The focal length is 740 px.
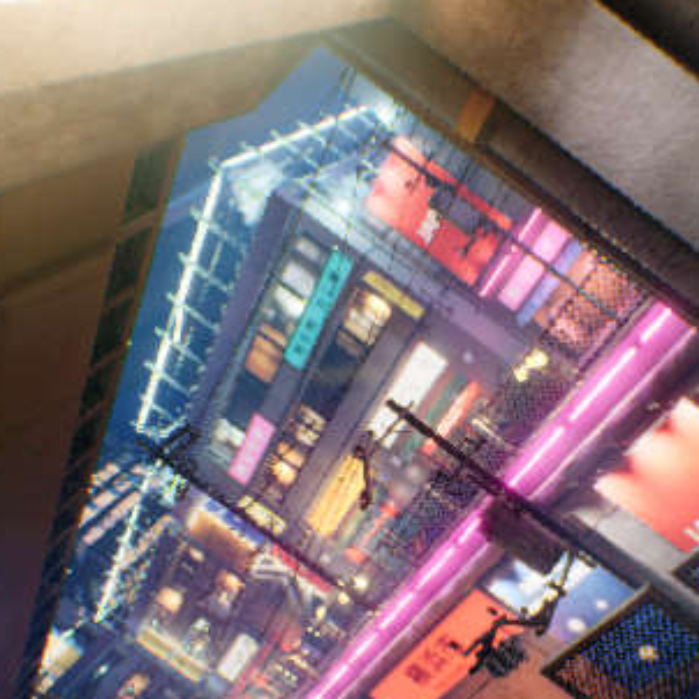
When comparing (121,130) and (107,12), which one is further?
(121,130)

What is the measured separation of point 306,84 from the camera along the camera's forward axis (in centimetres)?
5271

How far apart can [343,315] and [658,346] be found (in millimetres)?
17491

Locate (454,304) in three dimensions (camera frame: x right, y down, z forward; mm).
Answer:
(4155, -1523, 28403)

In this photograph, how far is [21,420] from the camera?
1170cm

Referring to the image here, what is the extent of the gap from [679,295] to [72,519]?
677 inches

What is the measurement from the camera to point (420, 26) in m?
10.2

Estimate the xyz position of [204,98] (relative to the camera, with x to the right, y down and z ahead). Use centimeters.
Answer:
(-148, -263, 898)

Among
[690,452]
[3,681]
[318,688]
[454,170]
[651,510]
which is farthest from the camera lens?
[454,170]

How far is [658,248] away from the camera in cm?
1009

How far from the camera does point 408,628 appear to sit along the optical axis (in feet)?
63.1

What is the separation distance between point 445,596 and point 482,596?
40.3 inches

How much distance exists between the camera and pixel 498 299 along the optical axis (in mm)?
28739

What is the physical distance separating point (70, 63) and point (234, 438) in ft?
104

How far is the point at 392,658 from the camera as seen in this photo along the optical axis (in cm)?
2012

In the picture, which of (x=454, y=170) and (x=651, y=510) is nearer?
(x=651, y=510)

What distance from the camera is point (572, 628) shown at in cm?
1585

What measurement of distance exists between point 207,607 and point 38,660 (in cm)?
1737

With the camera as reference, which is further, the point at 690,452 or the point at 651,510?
the point at 651,510

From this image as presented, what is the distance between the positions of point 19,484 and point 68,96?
791 centimetres

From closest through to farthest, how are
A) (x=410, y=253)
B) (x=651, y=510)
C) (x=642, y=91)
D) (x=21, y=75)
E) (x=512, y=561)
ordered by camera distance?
(x=21, y=75) → (x=642, y=91) → (x=651, y=510) → (x=512, y=561) → (x=410, y=253)

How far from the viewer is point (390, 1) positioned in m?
9.92

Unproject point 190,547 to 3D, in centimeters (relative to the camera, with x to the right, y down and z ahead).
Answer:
(-994, 1302, 4800)
